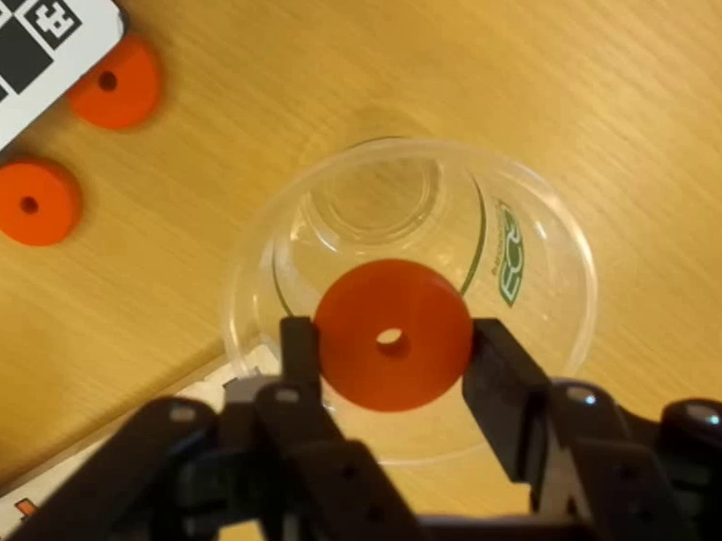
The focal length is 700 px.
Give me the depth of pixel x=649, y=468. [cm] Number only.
10.4
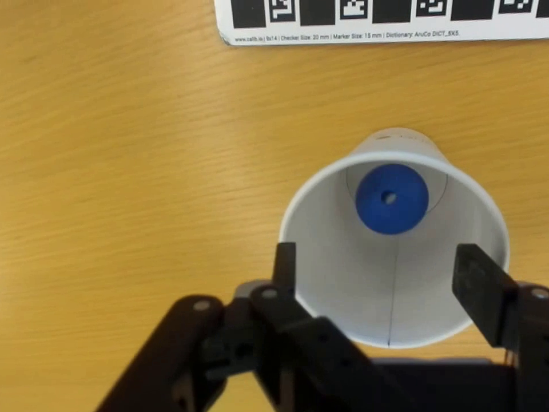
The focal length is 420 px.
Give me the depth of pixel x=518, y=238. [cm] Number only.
25.4
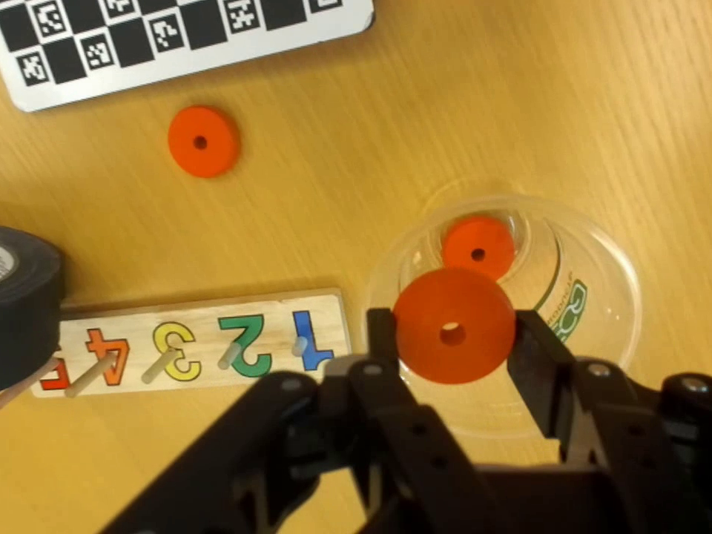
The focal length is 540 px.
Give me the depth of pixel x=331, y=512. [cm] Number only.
37.6
